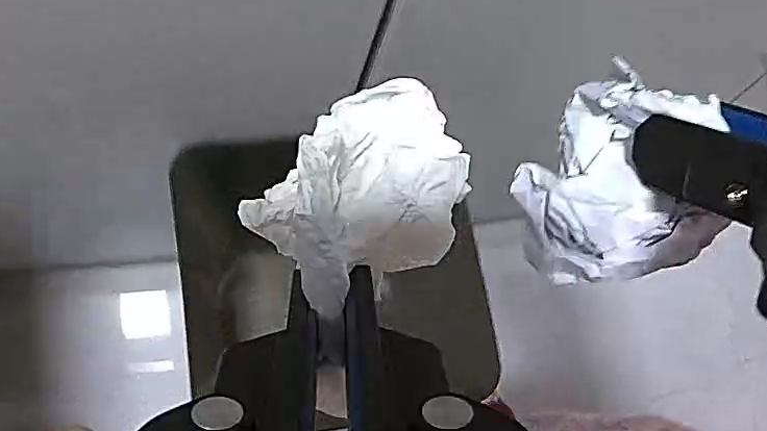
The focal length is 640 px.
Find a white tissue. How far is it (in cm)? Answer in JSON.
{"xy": [375, 186], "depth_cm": 12.7}
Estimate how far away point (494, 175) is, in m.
0.585
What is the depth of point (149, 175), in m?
0.456
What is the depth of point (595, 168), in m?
0.164
